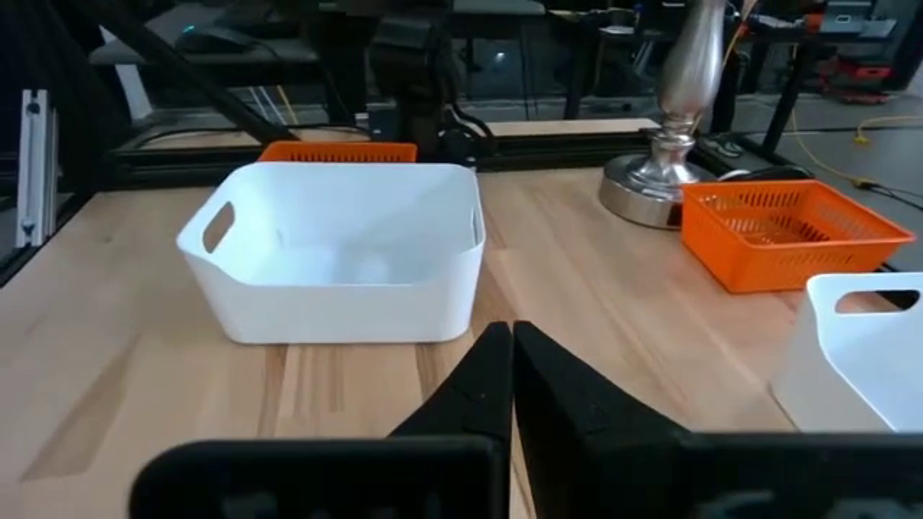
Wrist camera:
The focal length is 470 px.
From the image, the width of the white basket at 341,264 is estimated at 0.183 meters.
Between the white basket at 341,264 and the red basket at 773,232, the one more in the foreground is the white basket.
